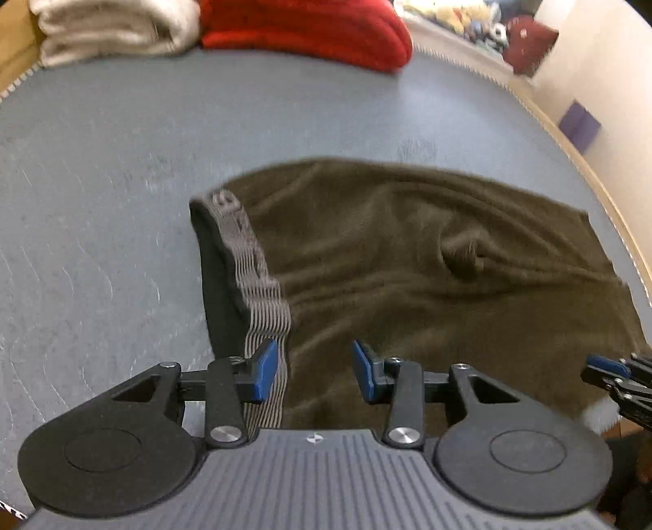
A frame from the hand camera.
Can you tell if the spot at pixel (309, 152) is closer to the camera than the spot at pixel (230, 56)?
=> yep
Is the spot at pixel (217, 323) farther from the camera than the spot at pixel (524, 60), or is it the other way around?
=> spot at pixel (524, 60)
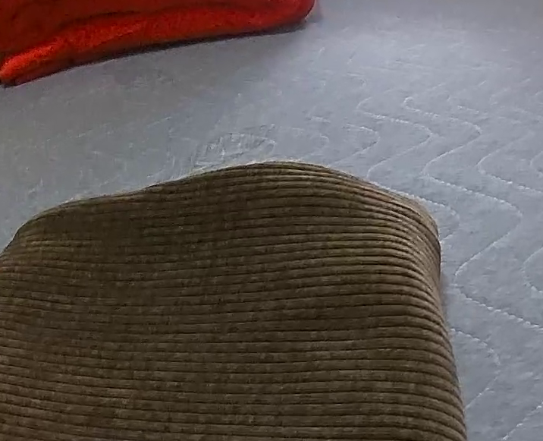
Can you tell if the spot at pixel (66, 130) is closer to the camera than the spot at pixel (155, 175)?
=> nope
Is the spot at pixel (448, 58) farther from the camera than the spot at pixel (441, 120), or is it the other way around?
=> spot at pixel (448, 58)
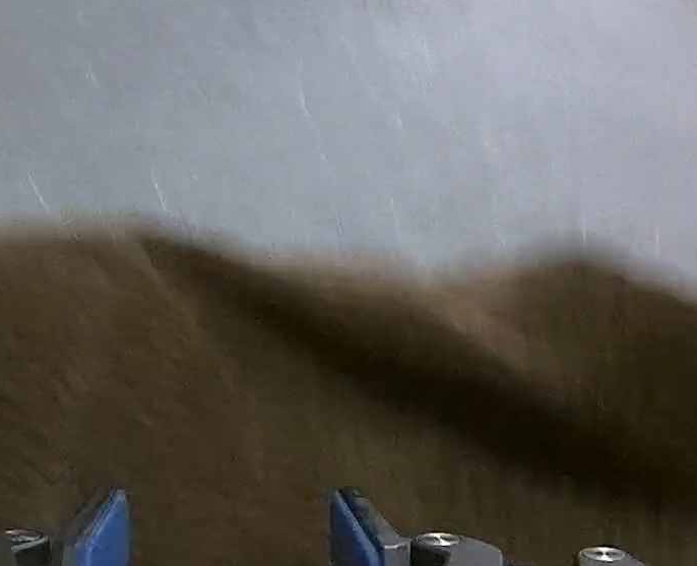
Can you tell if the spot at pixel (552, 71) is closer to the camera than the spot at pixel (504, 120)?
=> nope
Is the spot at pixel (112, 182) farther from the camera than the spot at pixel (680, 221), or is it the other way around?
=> spot at pixel (680, 221)
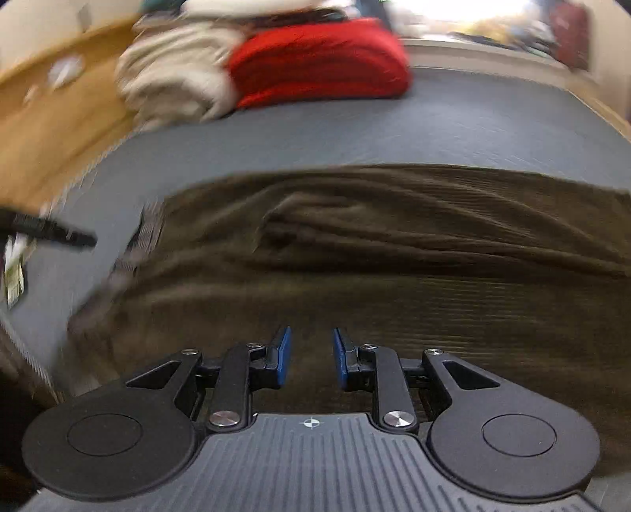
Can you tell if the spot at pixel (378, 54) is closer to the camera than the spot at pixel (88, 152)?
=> yep
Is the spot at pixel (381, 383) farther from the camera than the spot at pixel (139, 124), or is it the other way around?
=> spot at pixel (139, 124)
